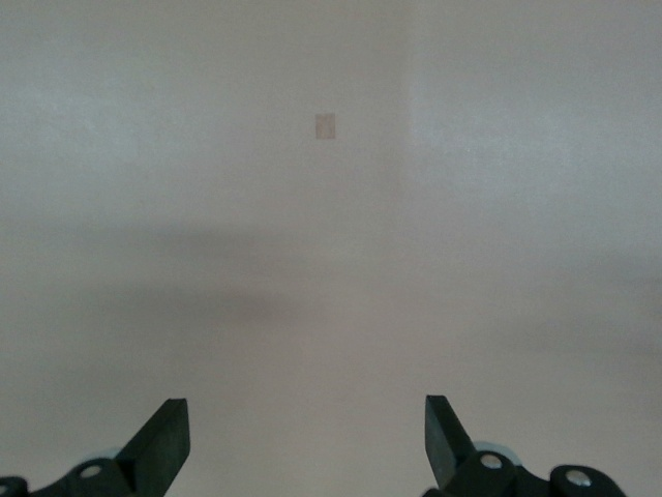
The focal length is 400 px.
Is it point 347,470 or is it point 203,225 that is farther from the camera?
point 347,470

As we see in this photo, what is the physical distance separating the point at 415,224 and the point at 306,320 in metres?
0.186

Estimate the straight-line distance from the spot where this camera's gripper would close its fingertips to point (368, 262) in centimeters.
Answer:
35.2

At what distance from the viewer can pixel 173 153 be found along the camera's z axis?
19.51 inches

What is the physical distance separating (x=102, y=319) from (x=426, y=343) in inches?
17.05

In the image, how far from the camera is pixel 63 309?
0.535 meters

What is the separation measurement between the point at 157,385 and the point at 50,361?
0.502ft

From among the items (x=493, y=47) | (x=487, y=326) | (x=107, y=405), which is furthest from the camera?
(x=107, y=405)

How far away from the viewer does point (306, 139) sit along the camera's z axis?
48.6cm

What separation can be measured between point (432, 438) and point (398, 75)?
1.414ft

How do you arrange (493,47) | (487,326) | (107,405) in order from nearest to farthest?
(493,47) → (487,326) → (107,405)

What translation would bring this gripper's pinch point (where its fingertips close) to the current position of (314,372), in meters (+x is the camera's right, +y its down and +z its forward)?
(-0.015, 0.097, 0.372)

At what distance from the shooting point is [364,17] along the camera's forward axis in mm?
460

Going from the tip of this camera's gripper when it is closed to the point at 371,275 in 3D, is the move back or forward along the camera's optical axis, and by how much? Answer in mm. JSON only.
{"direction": "forward", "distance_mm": 347}

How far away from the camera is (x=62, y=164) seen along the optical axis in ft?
1.650

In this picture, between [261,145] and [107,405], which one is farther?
[107,405]

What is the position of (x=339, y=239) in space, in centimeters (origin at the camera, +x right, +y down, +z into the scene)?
(0.7, -1.7, 50.5)

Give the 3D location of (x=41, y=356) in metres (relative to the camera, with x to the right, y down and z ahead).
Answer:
(-0.403, 0.143, 0.548)

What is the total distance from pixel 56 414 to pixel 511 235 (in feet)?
2.182

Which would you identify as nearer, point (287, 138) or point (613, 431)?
point (287, 138)

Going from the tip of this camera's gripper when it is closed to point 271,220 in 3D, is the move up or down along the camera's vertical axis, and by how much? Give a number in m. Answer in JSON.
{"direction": "up", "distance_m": 0.104}

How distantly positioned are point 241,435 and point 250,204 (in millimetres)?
321

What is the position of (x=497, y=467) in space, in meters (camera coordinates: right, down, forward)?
(0.041, 0.054, 0.101)

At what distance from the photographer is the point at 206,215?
0.507 metres

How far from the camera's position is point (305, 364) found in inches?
21.07

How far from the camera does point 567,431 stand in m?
0.535

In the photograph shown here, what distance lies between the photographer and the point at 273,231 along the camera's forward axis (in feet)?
1.663
